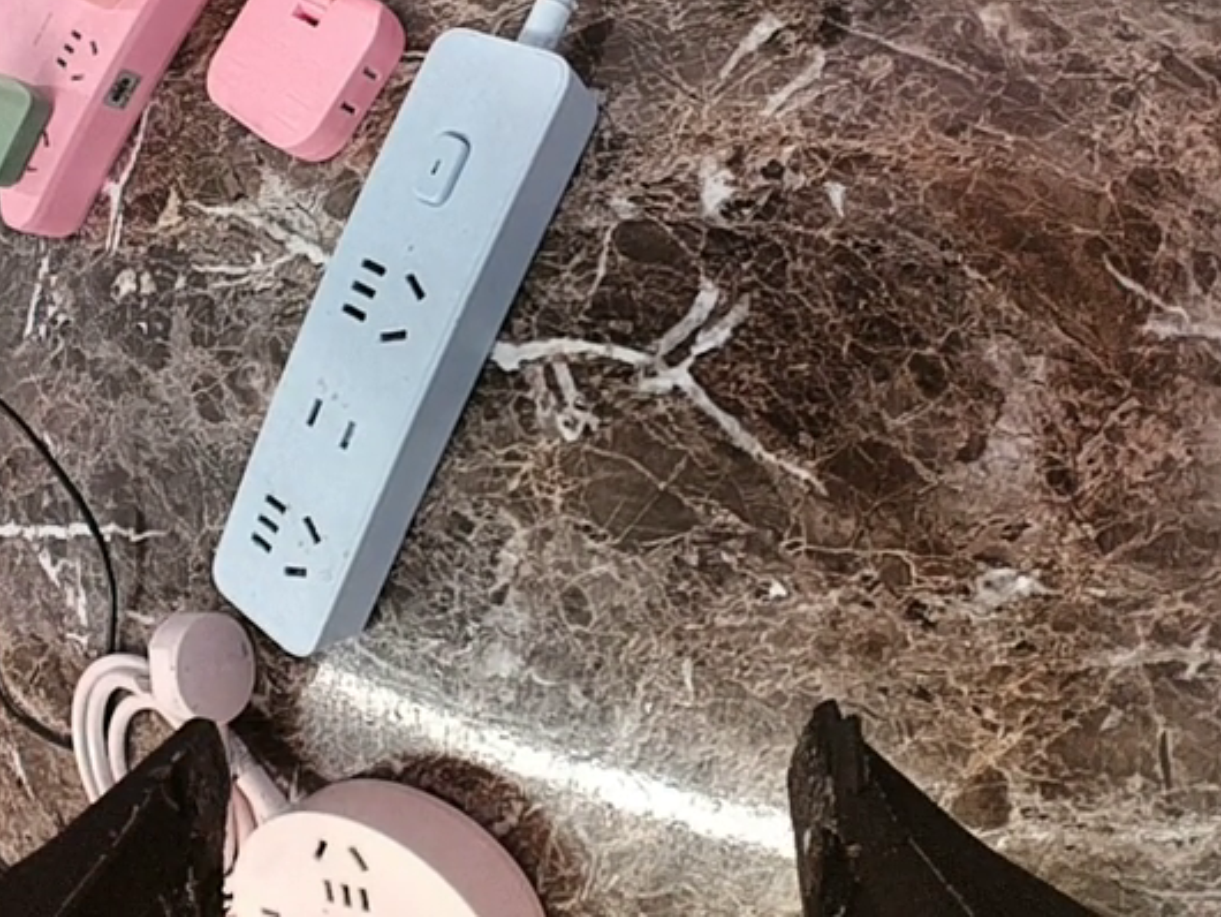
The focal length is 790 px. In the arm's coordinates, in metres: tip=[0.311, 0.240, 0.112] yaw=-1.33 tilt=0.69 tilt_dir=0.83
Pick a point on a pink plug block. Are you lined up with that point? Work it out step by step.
Pink plug block: pixel (305, 63)
Going straight down, the gripper lands at: (681, 615)
Offset right in the image: about -0.109 m
Offset up in the image: about 0.162 m
Image right, in the arm's axes = (cos(yaw), sin(yaw)) = (cos(-1.33), sin(-1.33)) = (0.238, -0.971)
Image up, in the arm's axes = (-sin(yaw), cos(yaw)) = (0.971, 0.238)
Move = offset right * image right + offset up * image up = -0.109 * (0.238, -0.971) + 0.162 * (0.971, 0.238) = (0.131, 0.144) m
Target = tip + move = (0.311, 0.240) + (0.131, 0.144) = (0.442, 0.384) m
Distance to move = sqrt(0.131^2 + 0.144^2) = 0.195 m
Lined up (within 0.02 m)? 0.195 >= 0.02, so no
